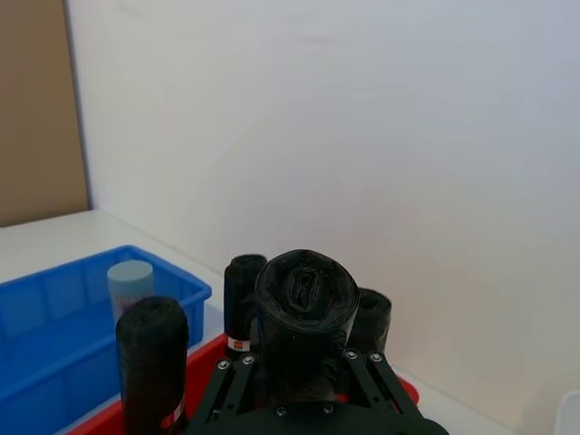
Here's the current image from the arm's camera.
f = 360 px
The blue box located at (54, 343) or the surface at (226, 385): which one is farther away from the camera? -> the blue box located at (54, 343)
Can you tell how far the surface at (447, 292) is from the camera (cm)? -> about 35.8 cm
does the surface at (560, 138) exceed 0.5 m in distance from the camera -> no
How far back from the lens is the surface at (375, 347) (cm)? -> about 23.6 cm
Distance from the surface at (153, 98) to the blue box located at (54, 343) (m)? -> about 0.388 m
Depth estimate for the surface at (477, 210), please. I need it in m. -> about 0.323 m
